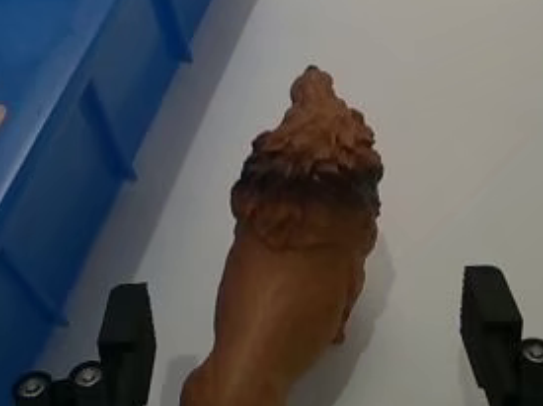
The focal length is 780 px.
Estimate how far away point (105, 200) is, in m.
0.225
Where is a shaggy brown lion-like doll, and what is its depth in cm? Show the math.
Location: (299, 259)
Endpoints: (225, 264), (357, 296)
Span in pixels = √((357 − 225)² + (296 − 264)²) = 136 px
Actual span ≈ 3.1 cm
Depth = focal length × actual span / span in pixels = 780 × 3.1 / 136 = 17.8 cm
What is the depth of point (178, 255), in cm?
22.4
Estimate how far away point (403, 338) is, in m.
0.209
